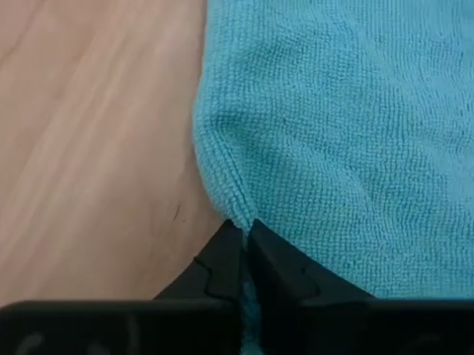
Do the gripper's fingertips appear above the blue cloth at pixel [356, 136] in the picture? No.
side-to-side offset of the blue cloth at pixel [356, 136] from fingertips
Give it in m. 0.041 m to the right.
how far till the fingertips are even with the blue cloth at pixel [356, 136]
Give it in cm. About 1.6 cm.
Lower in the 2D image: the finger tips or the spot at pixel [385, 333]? The spot at pixel [385, 333].
